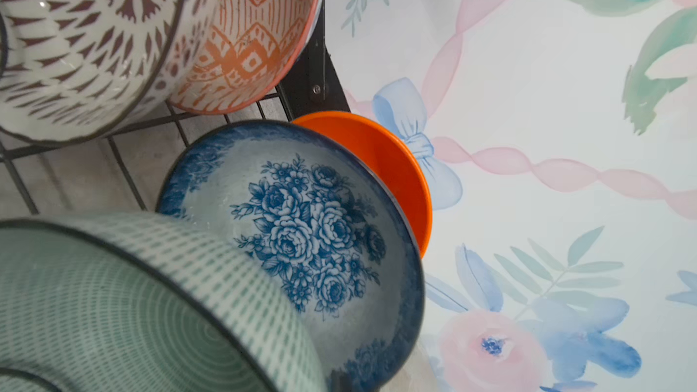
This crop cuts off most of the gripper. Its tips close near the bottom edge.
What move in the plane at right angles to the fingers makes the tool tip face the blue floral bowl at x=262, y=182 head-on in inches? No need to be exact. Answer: 1 in left, 1 in up
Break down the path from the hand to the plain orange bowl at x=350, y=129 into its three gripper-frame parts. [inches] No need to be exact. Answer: 1 in right, 2 in up, 5 in forward
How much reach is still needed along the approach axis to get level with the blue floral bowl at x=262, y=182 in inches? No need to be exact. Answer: 4 in
